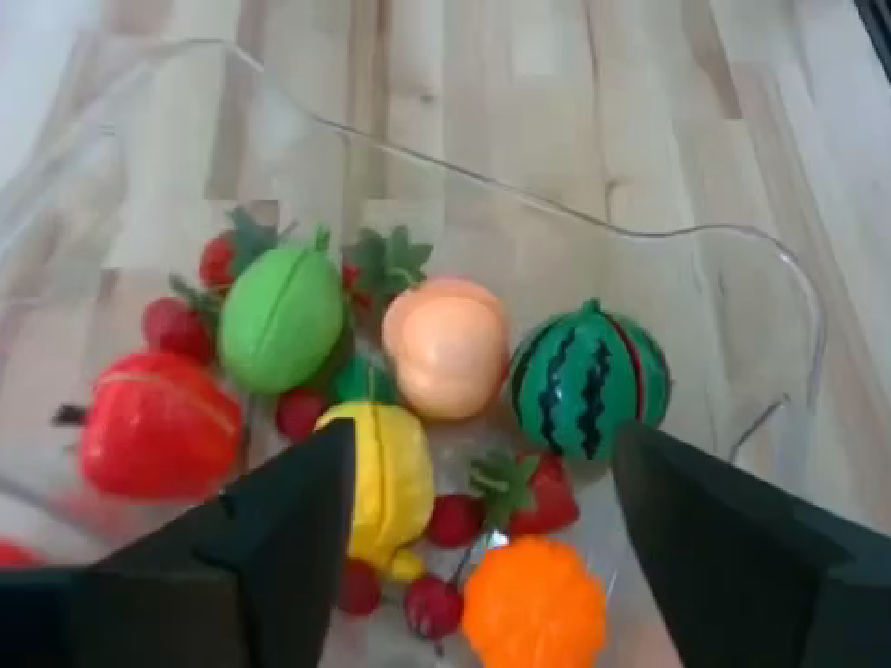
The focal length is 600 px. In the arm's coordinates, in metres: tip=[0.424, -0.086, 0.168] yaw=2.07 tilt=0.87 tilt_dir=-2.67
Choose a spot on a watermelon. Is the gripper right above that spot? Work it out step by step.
Watermelon: at (589, 372)
Where the gripper would land: (447, 573)
Gap right in the picture ~ 0.050 m
Gap up in the picture ~ 0.062 m
Picture right, in the arm's axes = (cos(yaw), sin(yaw)) = (cos(2.07), sin(2.07)) = (-0.479, 0.878)
Picture up, in the arm's axes = (-sin(yaw), cos(yaw)) = (-0.878, -0.479)
Move = gap right * picture right + gap up * picture up = 0.050 * (-0.479, 0.878) + 0.062 * (-0.878, -0.479) = (-0.078, 0.014) m
Target = tip + move = (0.424, -0.086) + (-0.078, 0.014) = (0.346, -0.072) m
Distance to move = sqrt((-0.078)**2 + 0.014**2) = 0.079 m
Lined up (within 0.02 m)? 0.079 >= 0.02, so no
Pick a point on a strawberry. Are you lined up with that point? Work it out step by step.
Strawberry: at (457, 513)
Where the gripper would land: (447, 573)
Gap right in the picture ~ 0.003 m
Gap up in the picture ~ 0.020 m
Picture right, in the arm's axes = (cos(yaw), sin(yaw)) = (cos(2.07), sin(2.07)) = (-0.479, 0.878)
Picture up, in the arm's axes = (-sin(yaw), cos(yaw)) = (-0.878, -0.479)
Move = gap right * picture right + gap up * picture up = 0.003 * (-0.479, 0.878) + 0.020 * (-0.878, -0.479) = (-0.019, -0.007) m
Target = tip + move = (0.424, -0.086) + (-0.019, -0.007) = (0.405, -0.093) m
Distance to move = sqrt((-0.019)**2 + (-0.007)**2) = 0.02025 m
Lined up (within 0.02 m)? 0.02025 >= 0.02, so no
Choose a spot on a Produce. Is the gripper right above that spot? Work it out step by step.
Produce: at (531, 624)
Where the gripper would land: (447, 573)
Gap right in the picture ~ 0.027 m
Gap up in the picture ~ -0.021 m
Picture right, in the arm's axes = (cos(yaw), sin(yaw)) = (cos(2.07), sin(2.07)) = (-0.479, 0.878)
Picture up, in the arm's axes = (-sin(yaw), cos(yaw)) = (-0.878, -0.479)
Move = gap right * picture right + gap up * picture up = 0.027 * (-0.479, 0.878) + (-0.021) * (-0.878, -0.479) = (0.006, 0.034) m
Target = tip + move = (0.424, -0.086) + (0.006, 0.034) = (0.430, -0.052) m
Distance to move = sqrt(0.006**2 + 0.034**2) = 0.035 m
Lined up (within 0.02 m)? 0.035 >= 0.02, so no
